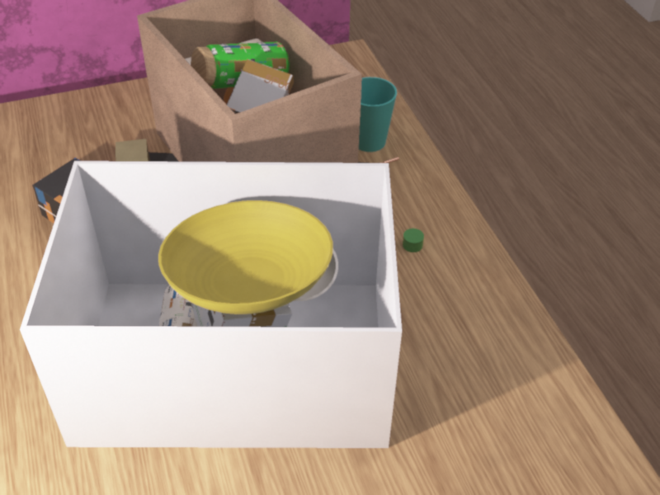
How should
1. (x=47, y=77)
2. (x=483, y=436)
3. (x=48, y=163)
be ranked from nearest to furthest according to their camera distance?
1. (x=483, y=436)
2. (x=48, y=163)
3. (x=47, y=77)

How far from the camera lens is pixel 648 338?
214.0cm

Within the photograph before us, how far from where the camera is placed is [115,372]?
0.896 m

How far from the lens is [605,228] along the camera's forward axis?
7.926ft

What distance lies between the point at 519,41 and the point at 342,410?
2438mm

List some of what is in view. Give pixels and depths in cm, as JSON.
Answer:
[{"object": "cylinder", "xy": [412, 240], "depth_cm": 122.0}, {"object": "cup", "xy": [375, 114], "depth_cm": 132.4}]

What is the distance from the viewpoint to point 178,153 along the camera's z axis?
4.424 ft

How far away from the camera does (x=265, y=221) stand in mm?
1036

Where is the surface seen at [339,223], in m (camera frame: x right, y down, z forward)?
(0.012, -0.030, 1.096)

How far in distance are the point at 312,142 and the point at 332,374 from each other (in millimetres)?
405

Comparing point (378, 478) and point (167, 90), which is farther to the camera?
point (167, 90)

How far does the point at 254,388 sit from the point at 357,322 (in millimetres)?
252

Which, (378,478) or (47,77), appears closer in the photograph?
(378,478)

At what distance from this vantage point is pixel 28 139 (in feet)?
4.605

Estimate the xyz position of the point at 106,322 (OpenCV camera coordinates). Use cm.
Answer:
(-29.7, 9.9, 113.0)

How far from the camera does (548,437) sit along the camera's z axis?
3.340ft

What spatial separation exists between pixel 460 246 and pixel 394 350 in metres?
0.406

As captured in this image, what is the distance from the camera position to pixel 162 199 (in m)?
1.065
